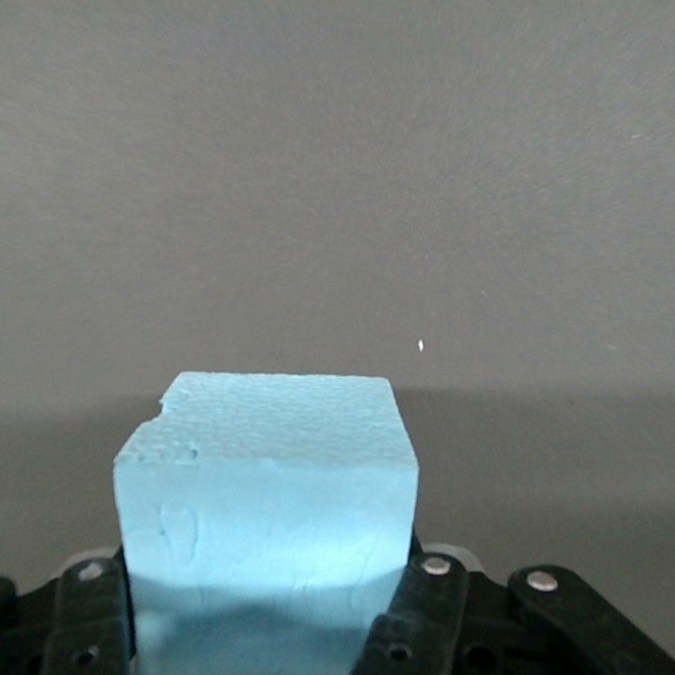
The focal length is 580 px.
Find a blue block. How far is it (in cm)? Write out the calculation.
Location: (268, 489)
Edges: (121, 523), (411, 523)
Size in pixels = 411 − 121 = 290 px
Physical size ≈ 5.5 cm
Distance = focal length × physical size ÷ size in pixels = 580 × 5.5 ÷ 290 = 11.0 cm
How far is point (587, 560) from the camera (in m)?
0.222
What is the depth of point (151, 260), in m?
0.220
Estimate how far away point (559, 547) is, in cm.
22.2
